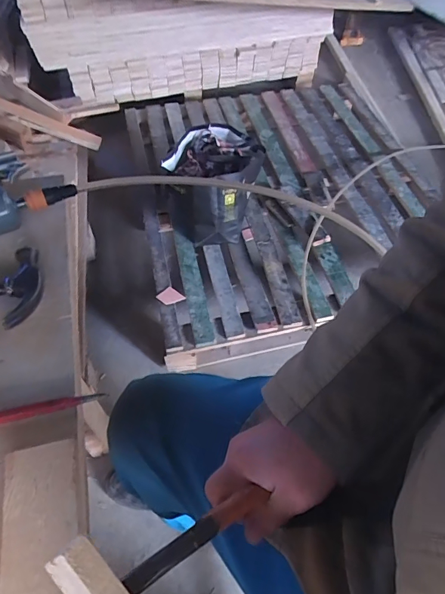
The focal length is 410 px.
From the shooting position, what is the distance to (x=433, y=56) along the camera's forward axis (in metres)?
1.99

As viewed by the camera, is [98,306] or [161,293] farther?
[98,306]

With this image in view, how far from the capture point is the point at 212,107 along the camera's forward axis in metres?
1.56

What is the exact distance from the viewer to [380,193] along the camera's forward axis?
1322 mm

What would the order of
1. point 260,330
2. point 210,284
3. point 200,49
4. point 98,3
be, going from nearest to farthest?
point 260,330
point 210,284
point 98,3
point 200,49

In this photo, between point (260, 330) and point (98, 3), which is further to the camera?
point (98, 3)

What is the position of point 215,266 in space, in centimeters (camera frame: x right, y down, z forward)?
(-1.9, -8.7, 115.4)

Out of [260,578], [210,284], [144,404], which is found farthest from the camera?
[210,284]

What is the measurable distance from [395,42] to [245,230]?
1.41 meters

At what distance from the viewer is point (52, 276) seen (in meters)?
0.49

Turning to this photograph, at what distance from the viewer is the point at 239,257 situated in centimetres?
119.0

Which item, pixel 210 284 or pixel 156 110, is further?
pixel 156 110

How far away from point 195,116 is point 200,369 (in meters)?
0.94

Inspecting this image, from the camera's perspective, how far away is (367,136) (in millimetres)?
1467

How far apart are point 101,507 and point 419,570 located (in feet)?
2.87

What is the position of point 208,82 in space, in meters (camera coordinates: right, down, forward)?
(-0.055, -0.836, 1.598)

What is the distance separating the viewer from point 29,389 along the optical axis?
403 millimetres

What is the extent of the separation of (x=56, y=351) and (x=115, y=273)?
2.876 feet

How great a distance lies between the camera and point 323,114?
5.086ft

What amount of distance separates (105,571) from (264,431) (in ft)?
0.52

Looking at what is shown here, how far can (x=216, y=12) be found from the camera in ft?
4.26

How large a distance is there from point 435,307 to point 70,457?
0.33 metres

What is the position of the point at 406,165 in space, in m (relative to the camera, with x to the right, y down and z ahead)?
(0.628, -0.449, 1.394)
